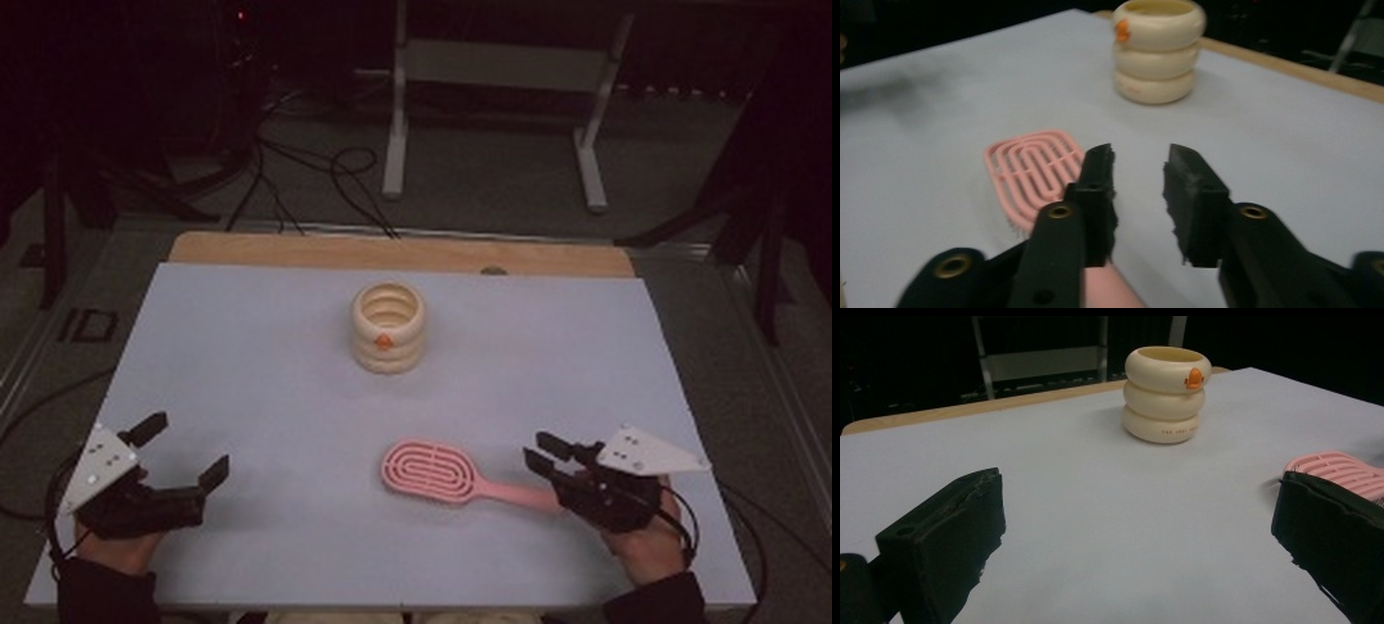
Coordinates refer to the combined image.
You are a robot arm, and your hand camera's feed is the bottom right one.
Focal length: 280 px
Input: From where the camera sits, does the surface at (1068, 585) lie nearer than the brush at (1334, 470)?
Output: yes
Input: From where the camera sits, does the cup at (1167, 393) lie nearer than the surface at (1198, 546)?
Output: no
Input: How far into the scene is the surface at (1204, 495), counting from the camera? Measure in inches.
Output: 10.8 in
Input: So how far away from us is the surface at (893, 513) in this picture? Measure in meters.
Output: 0.235 m
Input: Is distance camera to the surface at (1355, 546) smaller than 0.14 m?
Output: yes
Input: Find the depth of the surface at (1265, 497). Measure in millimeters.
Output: 275 mm
